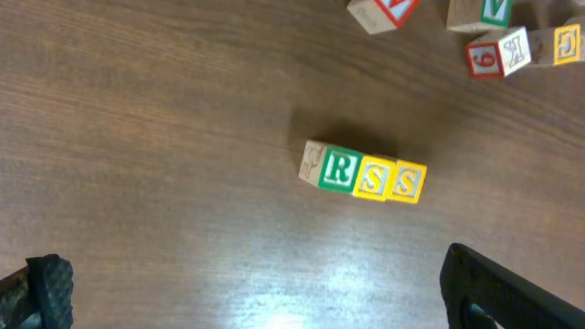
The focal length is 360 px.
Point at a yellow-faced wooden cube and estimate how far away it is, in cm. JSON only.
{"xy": [377, 172], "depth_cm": 25.8}
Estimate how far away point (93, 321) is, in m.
0.246
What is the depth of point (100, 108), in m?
0.226
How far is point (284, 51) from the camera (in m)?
0.257
